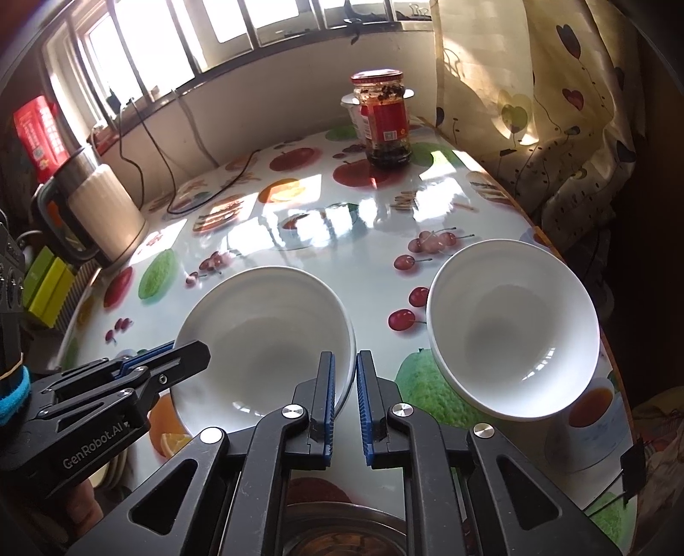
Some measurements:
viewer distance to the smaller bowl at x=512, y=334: 15.2 cm
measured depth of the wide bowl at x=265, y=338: 16.5 cm
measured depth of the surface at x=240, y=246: 29.7 cm
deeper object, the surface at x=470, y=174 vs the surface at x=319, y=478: the surface at x=470, y=174
